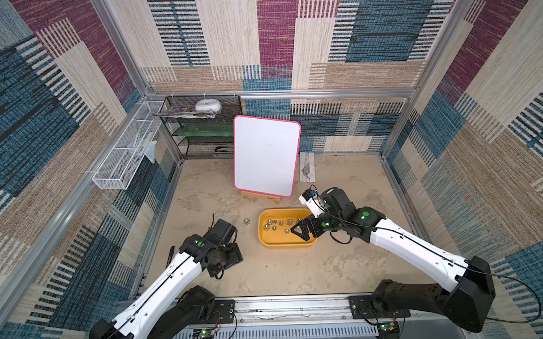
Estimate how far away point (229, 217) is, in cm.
97.2
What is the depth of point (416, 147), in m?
1.00
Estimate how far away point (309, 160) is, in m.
1.19
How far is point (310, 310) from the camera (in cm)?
76.4
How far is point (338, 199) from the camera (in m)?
0.59
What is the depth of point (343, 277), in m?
0.82
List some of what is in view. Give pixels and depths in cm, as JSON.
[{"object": "white printed packet", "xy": [307, 158], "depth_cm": 120.4}]
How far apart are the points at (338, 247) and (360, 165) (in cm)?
50.6
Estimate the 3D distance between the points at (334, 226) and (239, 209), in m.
0.51
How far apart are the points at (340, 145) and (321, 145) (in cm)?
11.3
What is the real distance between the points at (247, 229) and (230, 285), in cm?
23.2
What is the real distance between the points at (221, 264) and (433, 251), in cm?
54.8
